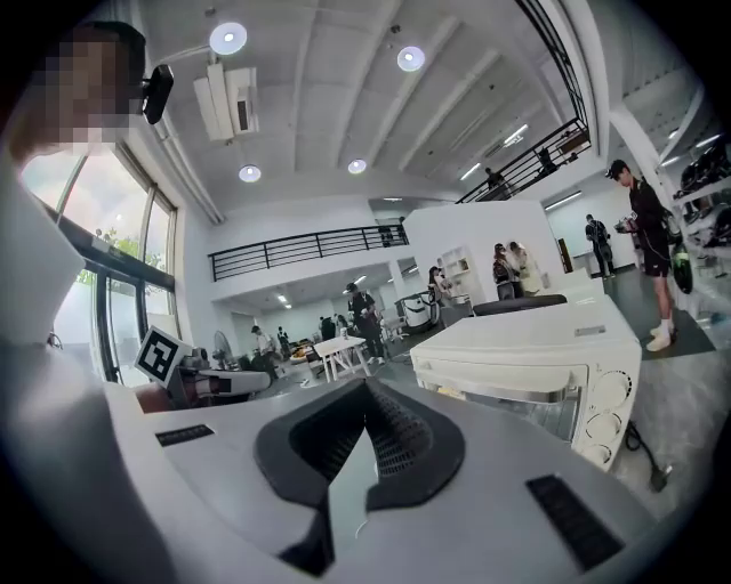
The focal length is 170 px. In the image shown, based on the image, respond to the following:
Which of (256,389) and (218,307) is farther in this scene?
(218,307)

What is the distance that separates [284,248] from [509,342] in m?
5.110

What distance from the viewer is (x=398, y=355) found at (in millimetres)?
3412

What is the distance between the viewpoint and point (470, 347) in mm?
284

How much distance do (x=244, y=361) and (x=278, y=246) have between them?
303.8 cm

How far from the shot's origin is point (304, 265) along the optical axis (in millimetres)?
4465

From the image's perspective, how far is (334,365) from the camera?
1.986 m

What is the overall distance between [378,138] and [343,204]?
2.517 m

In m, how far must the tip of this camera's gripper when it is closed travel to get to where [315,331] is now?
7.538

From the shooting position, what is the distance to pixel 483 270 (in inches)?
138.45

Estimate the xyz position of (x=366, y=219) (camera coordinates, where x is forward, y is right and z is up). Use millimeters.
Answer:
(5460, -37, 2490)

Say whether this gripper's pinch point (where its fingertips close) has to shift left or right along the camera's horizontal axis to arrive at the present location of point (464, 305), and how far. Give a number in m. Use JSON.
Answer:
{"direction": "right", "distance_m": 2.249}

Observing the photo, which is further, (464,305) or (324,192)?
(324,192)

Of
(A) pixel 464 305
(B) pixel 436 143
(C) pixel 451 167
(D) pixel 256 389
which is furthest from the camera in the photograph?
(C) pixel 451 167

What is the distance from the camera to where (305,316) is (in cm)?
708.0

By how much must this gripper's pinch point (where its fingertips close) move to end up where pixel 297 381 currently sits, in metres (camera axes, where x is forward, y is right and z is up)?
(3.230, -1.491, -1.830)

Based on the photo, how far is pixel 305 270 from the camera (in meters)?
4.457

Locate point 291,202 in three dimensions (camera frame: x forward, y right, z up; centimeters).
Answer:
(465.6, -229.8, 281.0)

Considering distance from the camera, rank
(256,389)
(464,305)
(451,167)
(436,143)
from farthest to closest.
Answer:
(451,167) > (436,143) > (464,305) > (256,389)

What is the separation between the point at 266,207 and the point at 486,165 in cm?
866.6

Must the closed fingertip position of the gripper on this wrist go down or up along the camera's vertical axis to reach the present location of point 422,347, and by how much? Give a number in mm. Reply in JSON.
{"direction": "down", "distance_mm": 71}

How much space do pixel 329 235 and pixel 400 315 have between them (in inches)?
124.08

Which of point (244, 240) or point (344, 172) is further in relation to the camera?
point (344, 172)

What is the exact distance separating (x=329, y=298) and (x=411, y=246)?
413.9 centimetres

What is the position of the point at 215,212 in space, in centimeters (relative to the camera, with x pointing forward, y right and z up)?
(343.1, -401.6, 216.4)

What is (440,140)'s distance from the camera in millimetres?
4642

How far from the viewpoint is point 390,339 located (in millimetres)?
4617
